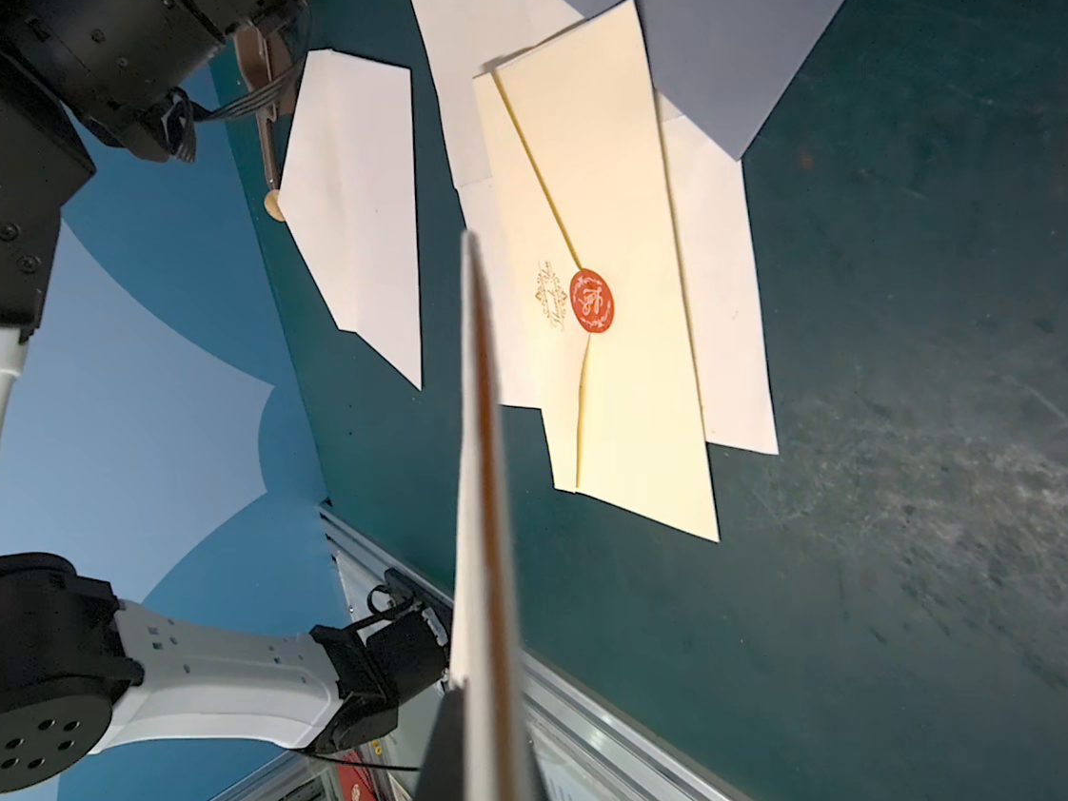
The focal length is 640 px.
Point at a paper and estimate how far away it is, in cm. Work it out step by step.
Pixel: (346, 177)
Edges: (340, 53), (352, 331)
Size in pixels = √((352 - 340)² + (331 - 53)²) = 278 px
True size ≈ 21.1 cm
Distance = focal length · true size / size in pixels = 640 · 21.1 / 278 = 48.6 cm
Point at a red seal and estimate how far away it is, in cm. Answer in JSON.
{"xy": [594, 307], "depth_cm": 31.2}
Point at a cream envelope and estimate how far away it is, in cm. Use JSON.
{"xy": [569, 117], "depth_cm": 29.0}
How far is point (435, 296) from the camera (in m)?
0.440
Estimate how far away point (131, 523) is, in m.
0.754
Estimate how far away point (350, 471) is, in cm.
70.5
